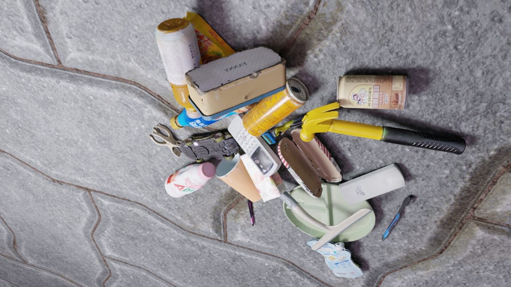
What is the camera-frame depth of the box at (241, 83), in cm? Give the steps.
Opposite edges: (189, 99), (285, 60)
Real size across the line of sight ≈ 18.2 cm
Apparent size = √((285 - 189)² + (99 - 60)²) = 104 px
Focal length ≈ 370 px
Distance from the camera = focal length × real size / apparent size = 370 × 18.2 / 104 = 64.8 cm
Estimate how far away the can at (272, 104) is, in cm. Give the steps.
Opposite edges: (246, 130), (304, 84)
Real size across the line of sight ≈ 14.8 cm
Apparent size = √((304 - 246)² + (130 - 84)²) = 74 px
Distance from the camera = focal length × real size / apparent size = 370 × 14.8 / 74 = 74.0 cm
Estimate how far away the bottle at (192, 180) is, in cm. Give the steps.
Opposite edges: (166, 191), (214, 166)
Real size across the line of sight ≈ 14.0 cm
Apparent size = √((214 - 166)² + (191 - 166)²) = 54 px
Distance from the camera = focal length × real size / apparent size = 370 × 14.0 / 54 = 95.9 cm
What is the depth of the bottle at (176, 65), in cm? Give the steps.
Opposite edges: (171, 19), (196, 118)
Real size across the line of sight ≈ 18.9 cm
Apparent size = √((196 - 171)² + (118 - 19)²) = 102 px
Distance from the camera = focal length × real size / apparent size = 370 × 18.9 / 102 = 68.6 cm
